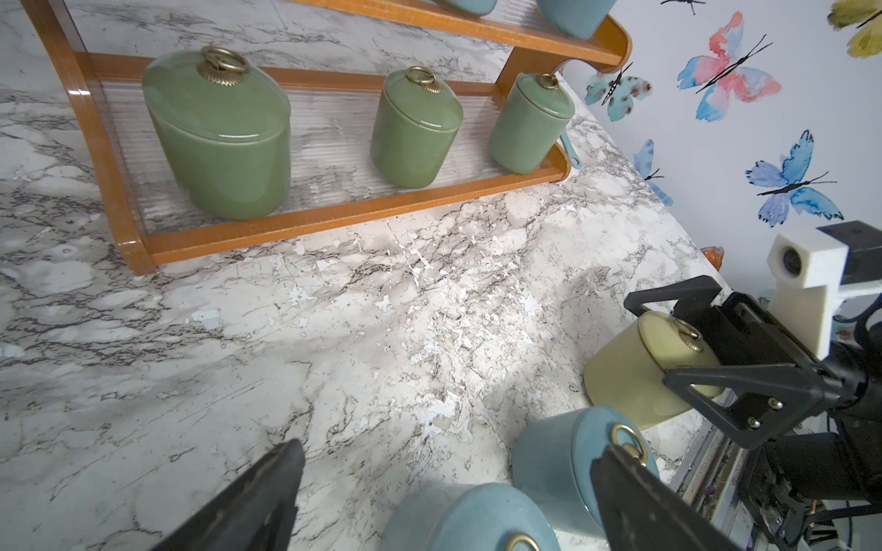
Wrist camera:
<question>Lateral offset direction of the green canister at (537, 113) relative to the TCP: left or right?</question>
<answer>right</answer>
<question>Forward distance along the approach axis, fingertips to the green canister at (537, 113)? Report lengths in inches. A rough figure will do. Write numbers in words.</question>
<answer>thirteen inches</answer>
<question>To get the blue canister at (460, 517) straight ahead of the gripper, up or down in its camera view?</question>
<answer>down</answer>
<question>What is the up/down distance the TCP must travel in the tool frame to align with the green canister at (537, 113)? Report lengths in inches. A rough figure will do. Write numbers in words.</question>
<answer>three inches up</answer>
